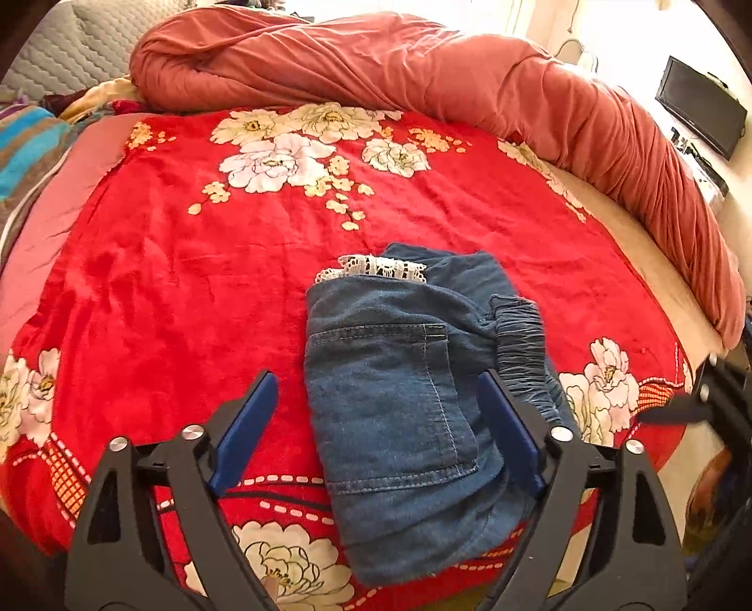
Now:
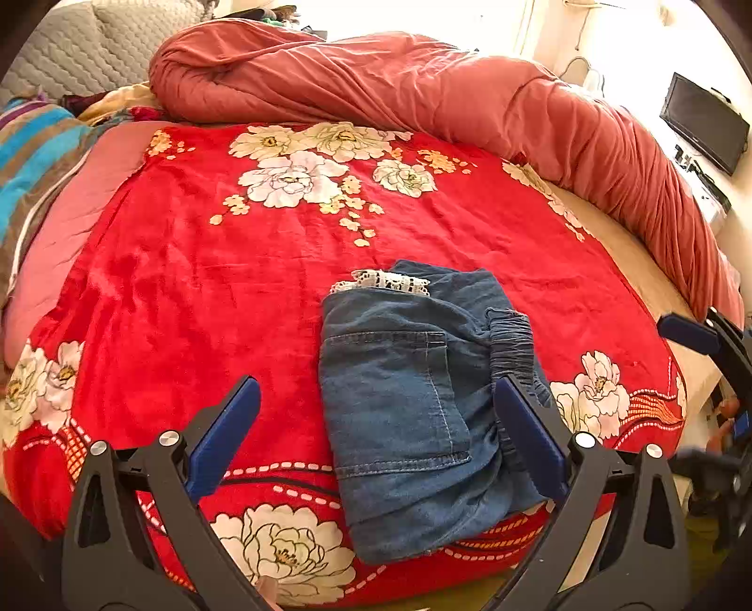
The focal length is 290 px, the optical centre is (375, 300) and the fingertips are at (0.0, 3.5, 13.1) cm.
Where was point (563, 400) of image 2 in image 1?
[573, 393]
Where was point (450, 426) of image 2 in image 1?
[454, 434]
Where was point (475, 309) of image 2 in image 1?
[477, 296]
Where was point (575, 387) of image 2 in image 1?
[585, 377]
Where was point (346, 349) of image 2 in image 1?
[333, 347]
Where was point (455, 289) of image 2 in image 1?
[454, 274]
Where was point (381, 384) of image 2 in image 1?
[374, 386]
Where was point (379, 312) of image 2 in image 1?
[370, 303]
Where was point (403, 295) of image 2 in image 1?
[396, 283]
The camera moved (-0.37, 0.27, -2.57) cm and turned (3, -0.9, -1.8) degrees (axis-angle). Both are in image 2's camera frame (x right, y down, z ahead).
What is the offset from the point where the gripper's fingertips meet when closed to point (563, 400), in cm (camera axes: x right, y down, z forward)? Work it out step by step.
Same point in image 1: (573, 393)
Lens distortion: significant, but it mostly cancels in the depth
Corrected for the turn = (573, 393) rotated by (-3, 0.9, 1.8) degrees = (580, 418)
Shift in y = 418 - 400 = 18 px
Pixels from centre = 418 - 300 = 118 px
Depth = (focal length × move down - pixels from centre × move ahead) / shift = (290 × 0.27 - 118 × (-2.57)) / 18 = (78.3 - (-303.26)) / 18 = 381.56 / 18 = 21.2 cm
Right of the camera ≈ 17.2 cm
Down from the camera ≈ 9.2 cm
Offset = (right, down, depth) - fingertips = (17.2, 9.2, 21.2) - (0.0, 3.5, 13.1) = (17.2, 5.7, 8.1) cm
Between the fingers? no
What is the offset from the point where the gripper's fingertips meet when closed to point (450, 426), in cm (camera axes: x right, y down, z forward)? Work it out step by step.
Same point in image 1: (454, 434)
Lens distortion: significant, but it mostly cancels in the depth
Corrected for the turn = (454, 434) rotated by (-3, 0.9, 1.8) degrees = (456, 456)
Shift in y = 456 - 426 = 30 px
Pixels from centre = 456 - 300 = 156 px
Depth = (focal length × move down - pixels from centre × move ahead) / shift = (290 × 0.27 - 156 × (-2.57)) / 30 = (78.3 - (-400.92)) / 30 = 479.22 / 30 = 16.0 cm
Right of the camera ≈ 4.6 cm
Down from the camera ≈ 7.7 cm
Offset = (right, down, depth) - fingertips = (4.6, 7.7, 16.0) - (0.0, 3.5, 13.1) = (4.6, 4.2, 2.9) cm
Between the fingers? no
